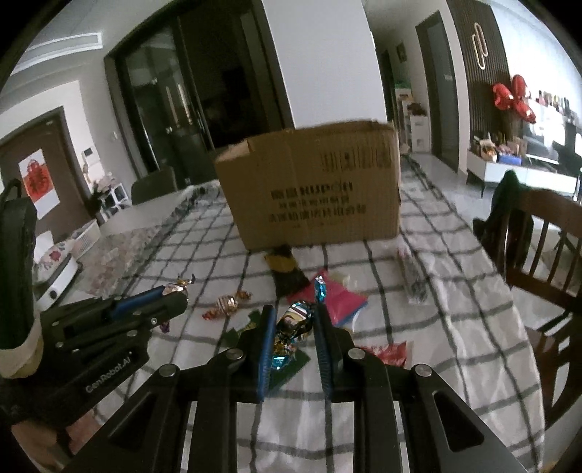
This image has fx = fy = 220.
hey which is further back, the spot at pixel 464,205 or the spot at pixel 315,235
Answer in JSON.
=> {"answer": "spot at pixel 464,205"}
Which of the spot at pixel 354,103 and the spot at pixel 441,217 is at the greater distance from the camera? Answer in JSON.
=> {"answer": "spot at pixel 354,103"}
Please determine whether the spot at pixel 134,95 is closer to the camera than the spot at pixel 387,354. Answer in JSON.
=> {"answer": false}
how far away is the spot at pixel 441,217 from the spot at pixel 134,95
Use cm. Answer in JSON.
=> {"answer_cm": 232.0}
